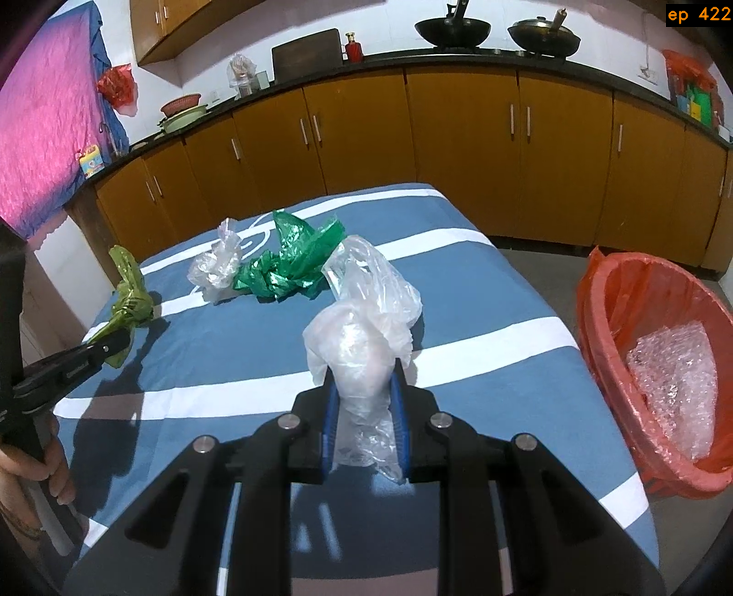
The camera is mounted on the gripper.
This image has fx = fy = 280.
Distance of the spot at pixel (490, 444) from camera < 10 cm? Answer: yes
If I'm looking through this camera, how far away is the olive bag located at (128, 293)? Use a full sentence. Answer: The estimated depth of the olive bag located at (128, 293) from the camera is 20.5 cm.
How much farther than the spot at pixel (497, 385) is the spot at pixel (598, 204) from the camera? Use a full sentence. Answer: In this image, the spot at pixel (598, 204) is behind the spot at pixel (497, 385) by roughly 60.6 cm.
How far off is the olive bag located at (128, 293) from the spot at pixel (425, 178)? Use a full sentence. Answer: The distance separating the spot at pixel (425, 178) and the olive bag located at (128, 293) is roughly 97.7 cm.
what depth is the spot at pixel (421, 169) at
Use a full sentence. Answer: In camera coordinates, the spot at pixel (421, 169) has a depth of 93.4 cm.
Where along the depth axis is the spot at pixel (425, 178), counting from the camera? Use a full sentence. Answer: The camera sees the spot at pixel (425, 178) at a depth of 95.0 cm.
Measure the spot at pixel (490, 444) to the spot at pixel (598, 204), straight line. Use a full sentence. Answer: The estimated distance from the spot at pixel (598, 204) to the spot at pixel (490, 444) is 116.6 cm.
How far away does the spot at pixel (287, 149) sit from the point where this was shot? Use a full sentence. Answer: The spot at pixel (287, 149) lies at roughly 100.2 cm from the camera.
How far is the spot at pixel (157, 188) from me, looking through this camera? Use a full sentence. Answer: From the lens, the spot at pixel (157, 188) is about 99.8 cm away.
